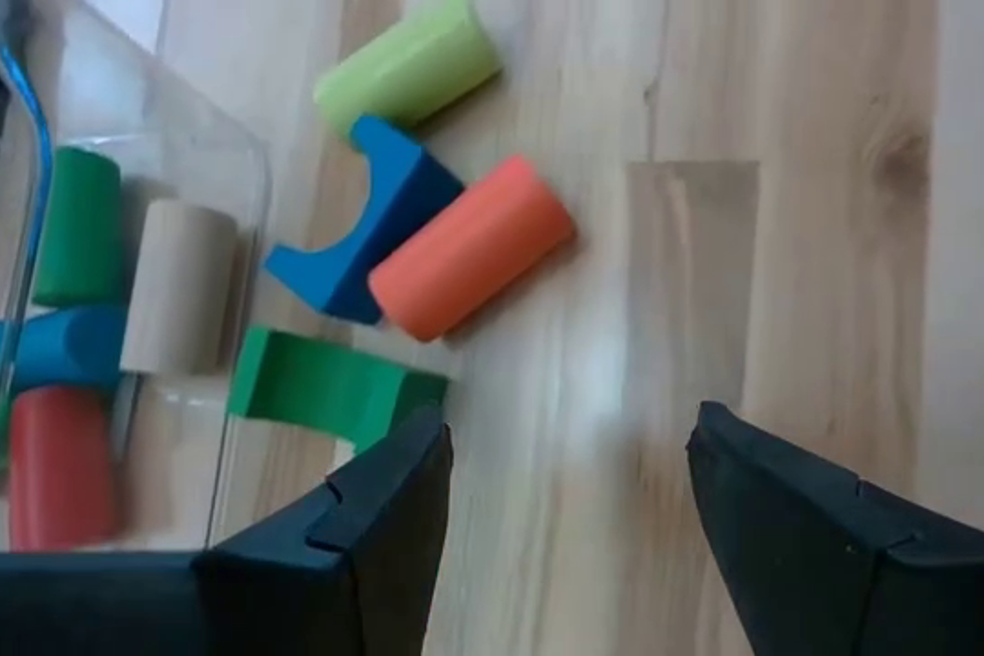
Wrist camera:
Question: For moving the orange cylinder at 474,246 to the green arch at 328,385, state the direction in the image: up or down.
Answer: Down

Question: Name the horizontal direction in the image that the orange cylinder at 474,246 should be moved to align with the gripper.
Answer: Right

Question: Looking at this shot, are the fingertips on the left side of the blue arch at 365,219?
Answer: No

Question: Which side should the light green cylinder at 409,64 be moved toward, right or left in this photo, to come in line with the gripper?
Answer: Right

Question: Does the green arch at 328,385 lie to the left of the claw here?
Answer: Yes

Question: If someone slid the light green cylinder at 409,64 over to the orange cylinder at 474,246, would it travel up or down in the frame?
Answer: Down

